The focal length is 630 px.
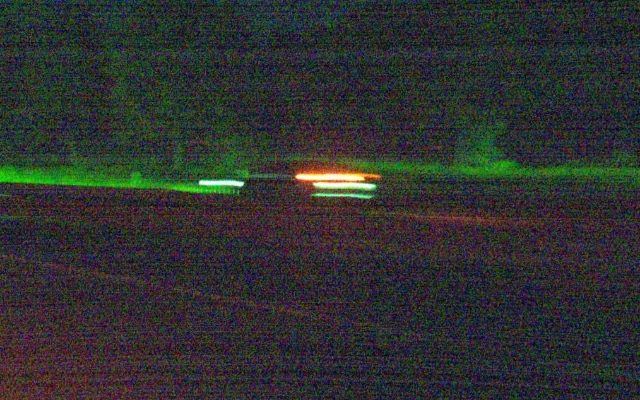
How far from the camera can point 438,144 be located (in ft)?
159

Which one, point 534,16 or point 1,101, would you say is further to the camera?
point 534,16

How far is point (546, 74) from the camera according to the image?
61630 millimetres

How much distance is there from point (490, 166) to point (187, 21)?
21.8 meters

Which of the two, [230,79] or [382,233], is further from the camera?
[230,79]

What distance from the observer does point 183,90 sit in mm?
40867

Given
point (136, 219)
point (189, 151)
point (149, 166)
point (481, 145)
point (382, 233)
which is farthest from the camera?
point (189, 151)

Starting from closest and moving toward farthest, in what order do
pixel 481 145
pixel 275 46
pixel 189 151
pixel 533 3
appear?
pixel 481 145, pixel 189 151, pixel 533 3, pixel 275 46

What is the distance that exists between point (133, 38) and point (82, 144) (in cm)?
2091

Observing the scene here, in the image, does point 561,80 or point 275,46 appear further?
point 275,46

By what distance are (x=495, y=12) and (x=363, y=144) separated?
14377mm

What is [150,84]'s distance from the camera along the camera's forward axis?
4237cm

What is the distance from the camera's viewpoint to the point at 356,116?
49.7m

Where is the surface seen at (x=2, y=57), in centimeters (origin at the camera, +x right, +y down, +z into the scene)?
(-3195, -1388, 5887)

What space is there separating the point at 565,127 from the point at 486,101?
5.89 meters

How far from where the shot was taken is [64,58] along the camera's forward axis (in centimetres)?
4906

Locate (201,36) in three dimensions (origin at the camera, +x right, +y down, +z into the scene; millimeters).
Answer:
(-7800, -10446, 40303)

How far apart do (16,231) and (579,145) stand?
3731cm

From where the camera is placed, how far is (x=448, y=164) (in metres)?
43.7

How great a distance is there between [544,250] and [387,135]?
4266 cm

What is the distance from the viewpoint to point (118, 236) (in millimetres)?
10040

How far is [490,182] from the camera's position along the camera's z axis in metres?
32.2

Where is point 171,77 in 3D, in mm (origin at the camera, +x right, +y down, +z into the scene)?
(-9833, -7924, 40614)
